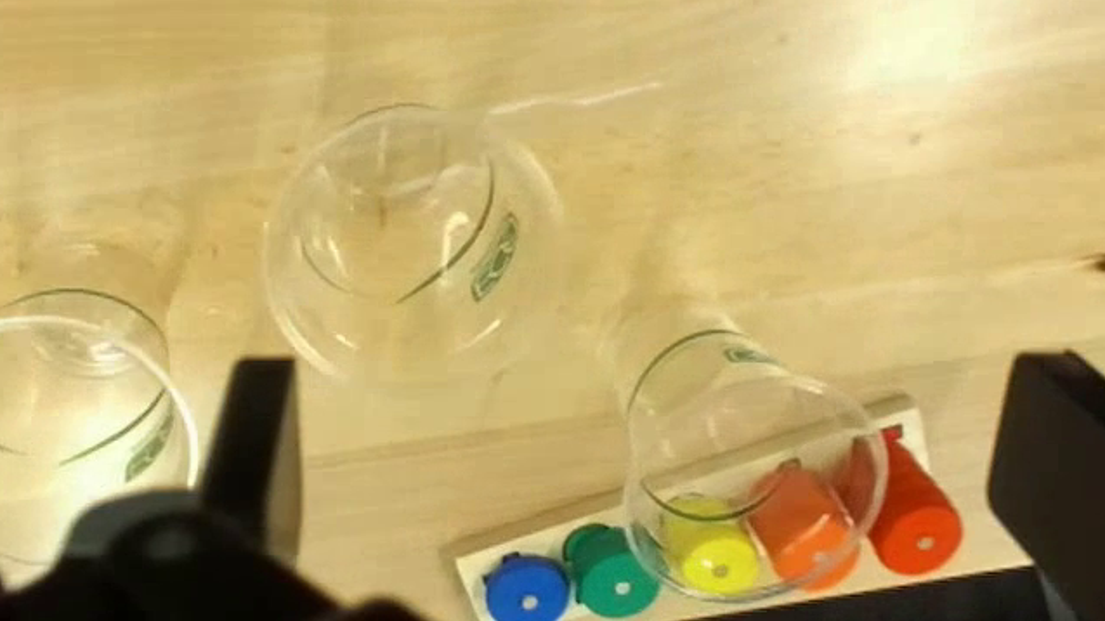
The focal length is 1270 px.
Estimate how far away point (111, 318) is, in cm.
50.1
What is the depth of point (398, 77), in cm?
47.2
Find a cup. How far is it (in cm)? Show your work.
Location: (413, 236)
Edge pixels: (266, 243), (562, 243)
Size in pixels = 562 - 266 = 296 px
Physical size ≈ 11.9 cm
Distance = focal length · physical size / size in pixels = 1270 · 11.9 / 296 = 51.1 cm
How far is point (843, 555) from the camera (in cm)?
53.3
